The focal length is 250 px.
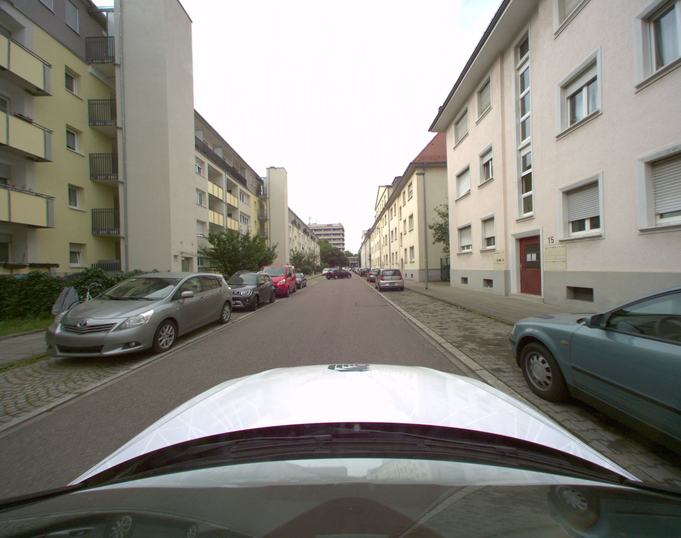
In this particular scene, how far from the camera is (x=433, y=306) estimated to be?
9.78 m

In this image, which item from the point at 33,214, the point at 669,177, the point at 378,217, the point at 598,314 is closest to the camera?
the point at 598,314

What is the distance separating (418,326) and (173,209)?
13458mm

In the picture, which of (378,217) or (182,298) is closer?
(182,298)

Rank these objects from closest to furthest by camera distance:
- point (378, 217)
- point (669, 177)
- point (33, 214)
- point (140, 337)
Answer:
point (140, 337)
point (669, 177)
point (33, 214)
point (378, 217)

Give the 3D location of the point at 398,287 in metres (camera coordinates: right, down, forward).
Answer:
(3.46, 1.26, 16.47)

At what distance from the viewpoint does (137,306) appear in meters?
4.84

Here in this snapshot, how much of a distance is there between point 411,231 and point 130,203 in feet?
68.9

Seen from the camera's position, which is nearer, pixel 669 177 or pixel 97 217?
pixel 669 177

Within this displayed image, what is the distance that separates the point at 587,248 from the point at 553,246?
1077mm

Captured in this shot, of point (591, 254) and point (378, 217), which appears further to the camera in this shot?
point (378, 217)

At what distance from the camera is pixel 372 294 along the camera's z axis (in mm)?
14846

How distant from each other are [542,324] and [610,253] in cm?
553

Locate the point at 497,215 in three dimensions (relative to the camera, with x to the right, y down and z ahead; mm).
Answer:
(6501, -2205, 10856)

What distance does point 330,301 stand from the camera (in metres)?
11.8

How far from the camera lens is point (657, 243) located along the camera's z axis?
5306 mm

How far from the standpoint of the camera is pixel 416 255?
23247 mm

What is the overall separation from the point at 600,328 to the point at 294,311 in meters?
8.35

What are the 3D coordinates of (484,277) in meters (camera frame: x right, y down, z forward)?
(6.53, 0.46, 11.95)

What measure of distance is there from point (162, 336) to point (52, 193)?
475 inches

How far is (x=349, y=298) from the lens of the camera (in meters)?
13.1

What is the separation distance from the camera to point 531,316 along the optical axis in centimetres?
317

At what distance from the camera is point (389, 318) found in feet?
25.0
